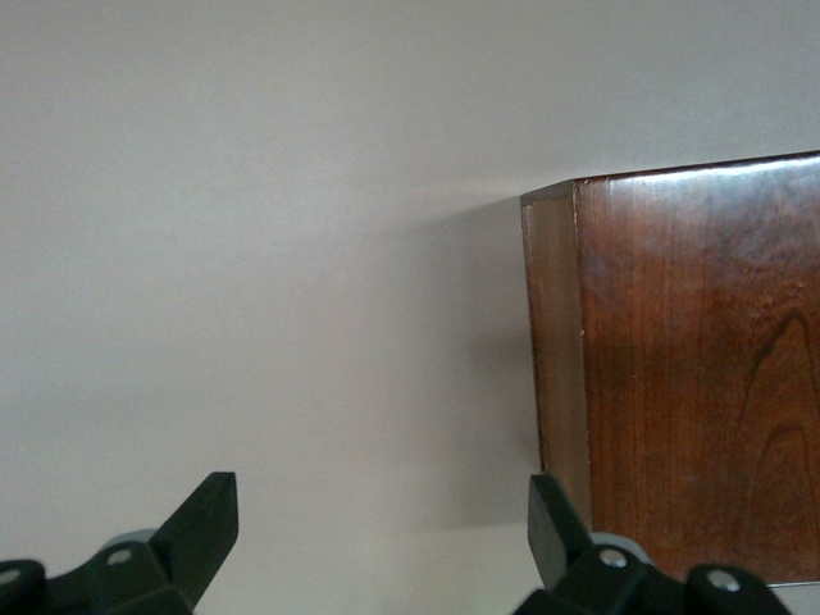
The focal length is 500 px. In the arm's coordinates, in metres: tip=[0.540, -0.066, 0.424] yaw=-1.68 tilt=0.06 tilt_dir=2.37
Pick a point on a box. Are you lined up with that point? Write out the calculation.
Box: pixel (691, 372)
Where the gripper would land: (419, 315)
Offset right in the picture ≈ 0.214 m
Offset up in the picture ≈ -0.016 m
Picture right, in the arm's axes = (cos(yaw), sin(yaw)) = (cos(-1.68), sin(-1.68)) = (-0.109, -0.994)
Picture up, in the arm's axes = (-sin(yaw), cos(yaw)) = (0.994, -0.109)
Move = offset right * picture right + offset up * picture up = 0.214 * (-0.109, -0.994) + (-0.016) * (0.994, -0.109) = (-0.039, -0.211) m
Target = tip + move = (0.540, -0.066) + (-0.039, -0.211) = (0.501, -0.277) m
Length of the move = sqrt((-0.039)^2 + (-0.211)^2) = 0.215 m
Lined up (within 0.02 m)? 0.215 >= 0.02, so no
